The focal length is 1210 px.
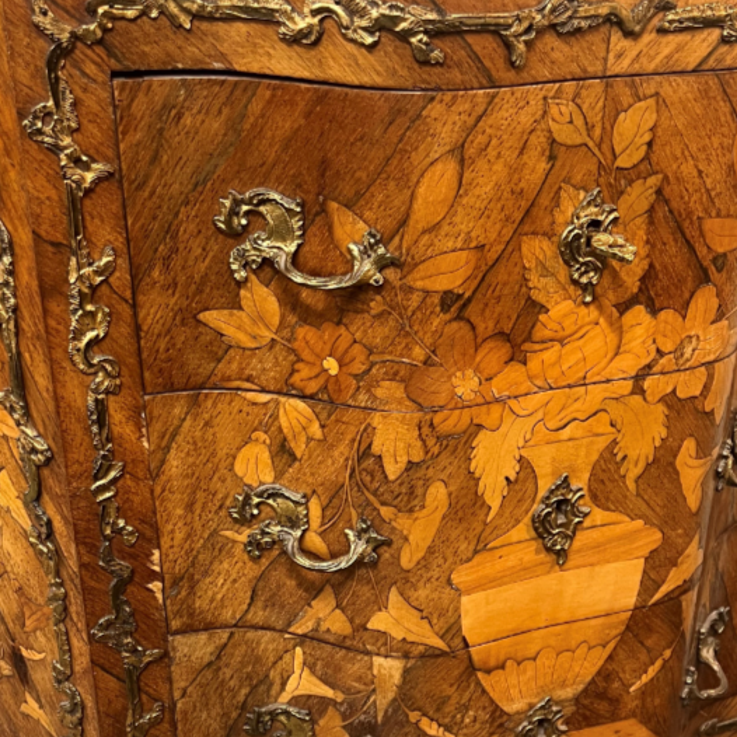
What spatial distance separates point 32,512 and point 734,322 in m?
0.67

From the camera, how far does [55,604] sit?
1.14 metres

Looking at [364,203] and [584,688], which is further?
[584,688]

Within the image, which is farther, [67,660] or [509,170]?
[67,660]

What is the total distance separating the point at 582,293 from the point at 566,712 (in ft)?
1.50

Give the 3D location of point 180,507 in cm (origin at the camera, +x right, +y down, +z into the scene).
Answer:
(-17, 13, 108)

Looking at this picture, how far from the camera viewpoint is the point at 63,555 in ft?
3.64

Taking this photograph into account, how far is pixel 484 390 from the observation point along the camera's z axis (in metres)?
1.04

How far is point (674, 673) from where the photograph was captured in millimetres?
1271

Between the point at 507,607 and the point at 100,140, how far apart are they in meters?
0.56

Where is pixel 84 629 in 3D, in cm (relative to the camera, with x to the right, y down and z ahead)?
(-27, 25, 113)

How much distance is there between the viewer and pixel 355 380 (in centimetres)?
102

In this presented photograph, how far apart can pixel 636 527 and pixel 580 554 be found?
62mm

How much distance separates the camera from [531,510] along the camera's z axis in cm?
110

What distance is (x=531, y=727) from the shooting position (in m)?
1.20

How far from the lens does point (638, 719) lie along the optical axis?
4.14ft

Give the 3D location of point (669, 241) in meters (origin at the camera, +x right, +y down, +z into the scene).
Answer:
(0.26, -0.11, 1.04)

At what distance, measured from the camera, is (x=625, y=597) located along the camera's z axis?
1.19 meters

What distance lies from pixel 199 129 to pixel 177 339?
177 millimetres

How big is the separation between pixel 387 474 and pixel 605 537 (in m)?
0.24
